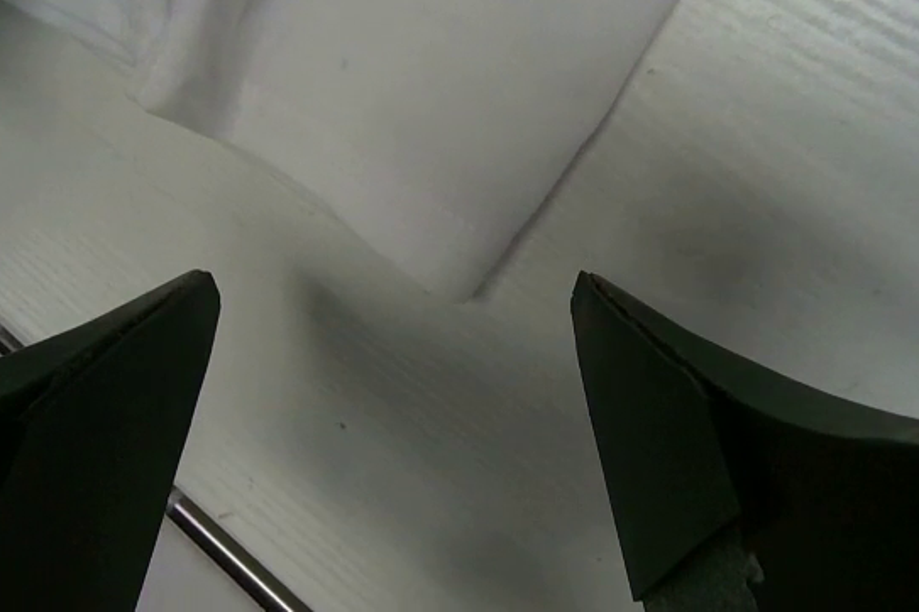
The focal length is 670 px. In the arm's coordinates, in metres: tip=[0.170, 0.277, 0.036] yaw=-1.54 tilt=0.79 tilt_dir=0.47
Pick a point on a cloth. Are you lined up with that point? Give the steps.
Cloth: pixel (405, 4)
Where the gripper would land if it went straight down: (431, 266)
Gap right in the picture ~ -0.006 m
Gap up in the picture ~ 0.064 m
Picture right, in the arm's axes = (cos(yaw), sin(yaw)) = (cos(-1.54), sin(-1.54)) = (0.031, -1.000)
Picture up, in the arm's axes = (-sin(yaw), cos(yaw)) = (1.000, 0.031)
Move = gap right * picture right + gap up * picture up = -0.006 * (0.031, -1.000) + 0.064 * (1.000, 0.031) = (0.064, 0.008) m
Target = tip + move = (0.170, 0.277) + (0.064, 0.008) = (0.234, 0.285) m
Distance to move = sqrt(0.064**2 + 0.008**2) = 0.064 m
Lined up (within 0.02 m)? 0.064 >= 0.02, so no
